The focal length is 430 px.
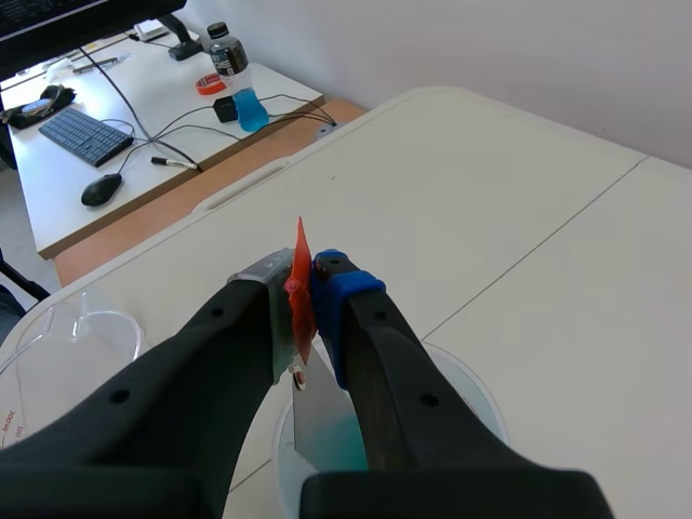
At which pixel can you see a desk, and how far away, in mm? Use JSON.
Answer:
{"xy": [157, 107], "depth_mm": 1154}

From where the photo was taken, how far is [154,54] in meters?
1.46

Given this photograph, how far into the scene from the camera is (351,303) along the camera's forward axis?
97 millimetres

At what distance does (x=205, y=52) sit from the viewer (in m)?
1.41

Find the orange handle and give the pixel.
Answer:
[300,282]

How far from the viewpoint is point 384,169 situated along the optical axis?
1.418 feet

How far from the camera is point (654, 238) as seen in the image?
316 millimetres

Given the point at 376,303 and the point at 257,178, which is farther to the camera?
the point at 257,178

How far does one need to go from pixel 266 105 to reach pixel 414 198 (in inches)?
30.00

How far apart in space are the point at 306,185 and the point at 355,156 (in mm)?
64

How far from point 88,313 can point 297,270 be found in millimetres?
342

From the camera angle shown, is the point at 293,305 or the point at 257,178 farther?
the point at 257,178

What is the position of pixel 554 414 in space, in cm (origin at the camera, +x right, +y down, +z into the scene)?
(12.0, 9.4, 25.0)

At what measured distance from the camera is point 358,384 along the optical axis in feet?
0.30

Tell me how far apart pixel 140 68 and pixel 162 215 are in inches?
33.87

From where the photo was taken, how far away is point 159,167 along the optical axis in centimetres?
93.4

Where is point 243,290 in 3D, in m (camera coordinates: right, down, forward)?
(-0.026, 0.008, 0.101)

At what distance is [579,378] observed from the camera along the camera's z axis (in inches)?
10.24
